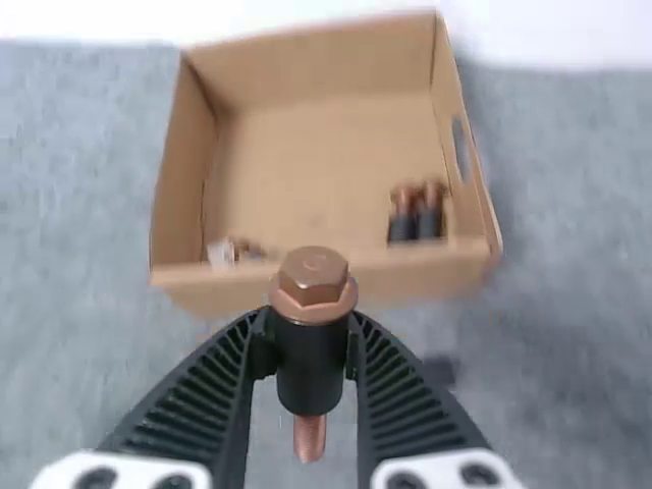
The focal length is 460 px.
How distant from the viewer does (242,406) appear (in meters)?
0.097

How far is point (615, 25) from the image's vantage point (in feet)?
1.116

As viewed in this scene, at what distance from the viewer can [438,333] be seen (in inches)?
11.56

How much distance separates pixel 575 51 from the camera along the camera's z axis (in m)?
0.365

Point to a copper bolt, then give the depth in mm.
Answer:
[313,286], 106 mm

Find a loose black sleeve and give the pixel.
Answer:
(440, 370)

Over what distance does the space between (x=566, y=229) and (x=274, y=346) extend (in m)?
0.268

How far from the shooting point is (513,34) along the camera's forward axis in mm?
363

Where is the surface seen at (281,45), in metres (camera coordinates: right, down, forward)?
(-0.041, -0.149, 0.345)

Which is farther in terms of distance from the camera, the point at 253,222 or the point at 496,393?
the point at 253,222

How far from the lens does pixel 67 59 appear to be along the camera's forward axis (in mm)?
478

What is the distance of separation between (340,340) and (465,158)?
219 mm

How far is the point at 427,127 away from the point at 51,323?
1.048 ft

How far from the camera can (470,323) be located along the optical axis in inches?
11.58

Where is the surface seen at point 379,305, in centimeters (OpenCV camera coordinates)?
(2.9, 3.9, 30.0)

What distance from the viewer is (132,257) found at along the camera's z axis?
349mm

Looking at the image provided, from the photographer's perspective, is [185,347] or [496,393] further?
[185,347]

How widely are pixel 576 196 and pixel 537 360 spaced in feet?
0.417

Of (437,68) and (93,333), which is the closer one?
(93,333)
